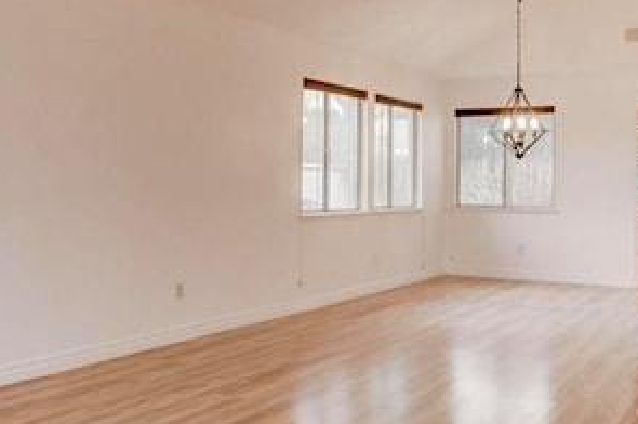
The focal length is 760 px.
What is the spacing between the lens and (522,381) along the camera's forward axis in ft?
15.6

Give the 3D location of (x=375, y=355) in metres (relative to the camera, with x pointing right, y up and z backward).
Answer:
(0.38, -1.00, -5.37)

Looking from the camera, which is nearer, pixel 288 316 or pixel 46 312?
pixel 46 312

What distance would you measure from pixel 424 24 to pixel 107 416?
538 centimetres

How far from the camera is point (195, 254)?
5776 mm

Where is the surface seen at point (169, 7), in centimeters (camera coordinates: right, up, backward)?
(-110, 150, -540)

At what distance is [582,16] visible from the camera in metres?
8.35

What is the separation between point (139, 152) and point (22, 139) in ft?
3.17

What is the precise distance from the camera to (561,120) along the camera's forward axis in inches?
364

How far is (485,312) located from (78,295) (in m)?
3.95

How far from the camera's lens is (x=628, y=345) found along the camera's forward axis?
5.92 metres

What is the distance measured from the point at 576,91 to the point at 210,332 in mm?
5563

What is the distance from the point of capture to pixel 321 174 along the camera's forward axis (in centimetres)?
753

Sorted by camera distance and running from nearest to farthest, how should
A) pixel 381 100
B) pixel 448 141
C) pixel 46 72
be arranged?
1. pixel 46 72
2. pixel 381 100
3. pixel 448 141

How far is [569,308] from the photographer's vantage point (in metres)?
7.57

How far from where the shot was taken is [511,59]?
30.1ft

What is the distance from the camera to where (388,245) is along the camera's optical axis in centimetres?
865

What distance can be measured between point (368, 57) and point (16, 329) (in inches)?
197

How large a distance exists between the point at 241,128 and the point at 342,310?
2108 mm

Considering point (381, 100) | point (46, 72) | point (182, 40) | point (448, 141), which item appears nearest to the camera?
point (46, 72)

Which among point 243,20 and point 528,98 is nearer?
point 243,20

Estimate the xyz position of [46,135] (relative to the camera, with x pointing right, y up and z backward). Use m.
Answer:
(-1.69, 0.47, -4.53)

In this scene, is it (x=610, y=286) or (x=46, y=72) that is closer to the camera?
(x=46, y=72)
